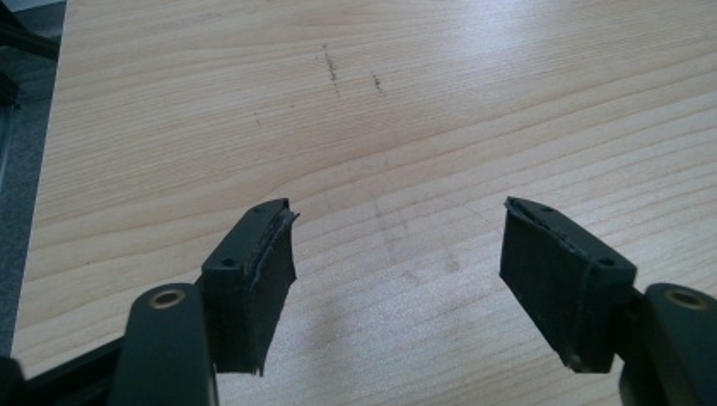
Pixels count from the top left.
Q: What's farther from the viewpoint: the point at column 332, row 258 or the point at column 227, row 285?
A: I think the point at column 332, row 258.
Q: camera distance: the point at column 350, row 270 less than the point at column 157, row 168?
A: Yes
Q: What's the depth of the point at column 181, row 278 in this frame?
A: I'd say 14.6 centimetres.
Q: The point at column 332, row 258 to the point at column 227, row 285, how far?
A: 7.9 centimetres
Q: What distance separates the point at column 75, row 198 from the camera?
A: Looks like 16.7 centimetres.
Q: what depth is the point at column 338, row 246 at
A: Maybe 14.9 centimetres.
